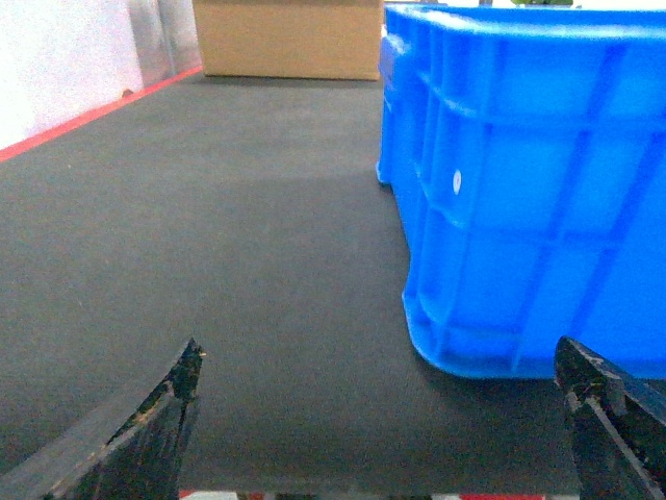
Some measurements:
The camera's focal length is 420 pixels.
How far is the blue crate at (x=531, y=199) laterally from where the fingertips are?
6.9 cm right
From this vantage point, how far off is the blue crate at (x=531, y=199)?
17.2 cm
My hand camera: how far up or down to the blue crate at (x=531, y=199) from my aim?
0.4 cm up
